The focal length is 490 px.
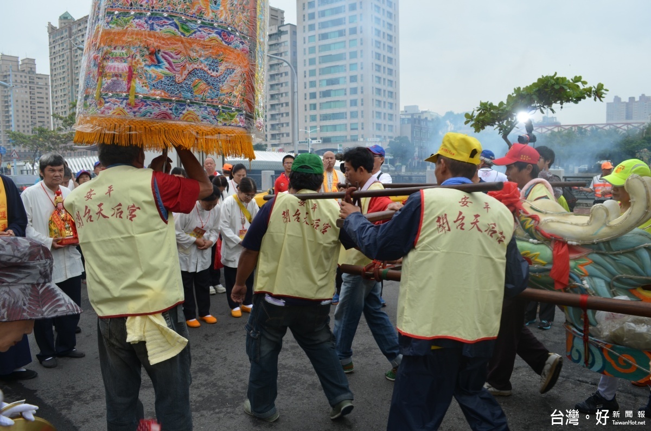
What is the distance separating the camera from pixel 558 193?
587 centimetres

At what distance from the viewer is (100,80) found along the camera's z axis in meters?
2.48

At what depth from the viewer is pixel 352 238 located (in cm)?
283

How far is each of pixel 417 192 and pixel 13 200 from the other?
3.79m

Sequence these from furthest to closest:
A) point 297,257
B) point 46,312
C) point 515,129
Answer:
point 515,129, point 297,257, point 46,312

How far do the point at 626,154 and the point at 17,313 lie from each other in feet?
93.2

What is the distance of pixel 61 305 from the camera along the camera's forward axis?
166cm

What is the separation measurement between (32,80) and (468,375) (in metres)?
77.9

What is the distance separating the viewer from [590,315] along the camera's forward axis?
125 inches

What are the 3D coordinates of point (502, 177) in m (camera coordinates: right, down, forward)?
(2.26, -0.49, 6.28)

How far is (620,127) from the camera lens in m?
31.3

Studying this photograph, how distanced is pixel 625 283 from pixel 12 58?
77.2 m

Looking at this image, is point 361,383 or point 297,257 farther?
point 361,383

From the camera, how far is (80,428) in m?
3.57

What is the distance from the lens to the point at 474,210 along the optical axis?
2.53 meters

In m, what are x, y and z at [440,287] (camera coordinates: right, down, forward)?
(0.58, 0.36, 2.48)

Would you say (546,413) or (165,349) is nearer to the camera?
(165,349)

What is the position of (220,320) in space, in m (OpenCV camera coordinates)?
(-1.33, 1.34, 6.23)

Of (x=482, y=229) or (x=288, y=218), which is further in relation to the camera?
(x=288, y=218)

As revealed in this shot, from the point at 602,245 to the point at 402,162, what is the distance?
203ft

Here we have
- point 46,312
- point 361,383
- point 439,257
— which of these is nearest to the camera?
point 46,312

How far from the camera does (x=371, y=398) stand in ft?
13.1

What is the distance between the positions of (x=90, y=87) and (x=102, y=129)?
243 millimetres
